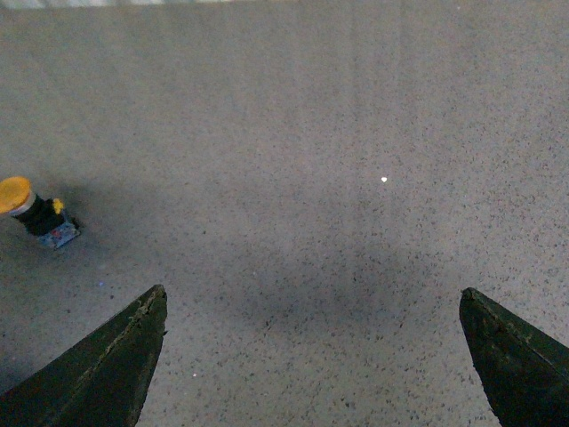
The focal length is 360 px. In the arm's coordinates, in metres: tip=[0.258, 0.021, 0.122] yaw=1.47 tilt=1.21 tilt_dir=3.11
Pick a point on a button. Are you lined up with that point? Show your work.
Button: pixel (35, 213)
Going straight down, the gripper lands at: (335, 411)
Error right in the picture ≈ -0.255 m
Error up in the picture ≈ 0.151 m
Picture right, in the arm's axes = (cos(yaw), sin(yaw)) = (cos(1.47), sin(1.47)) = (0.101, 0.995)
Picture up, in the arm's axes = (-sin(yaw), cos(yaw)) = (-0.995, 0.101)
Move = error right × picture right + error up × picture up = -0.255 × (0.101, 0.995) + 0.151 × (-0.995, 0.101) = (-0.176, -0.238) m
New position = tip + move = (0.258, 0.021) + (-0.176, -0.238) = (0.082, -0.217) m
Distance to move = √((-0.176)² + (-0.238)²) = 0.296 m
Lined up (within 0.02 m)? 0.296 ≥ 0.02, so no
